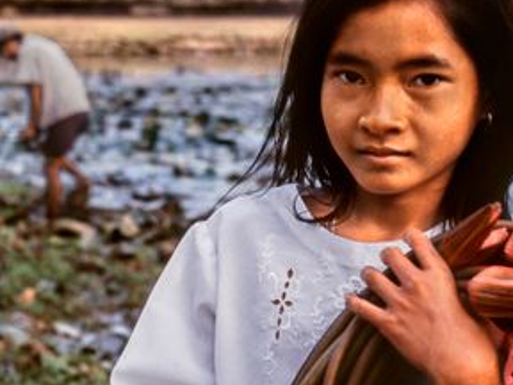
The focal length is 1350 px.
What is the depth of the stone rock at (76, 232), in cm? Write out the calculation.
Opposite edges: (57, 218), (97, 243)
Real span ≈ 25.6 cm
Span in pixels = sqrt((97 - 57)^2 + (243 - 218)^2) = 47 px
Depth = focal length * real span / span in pixels = 1350 * 25.6 / 47 = 735.3 cm
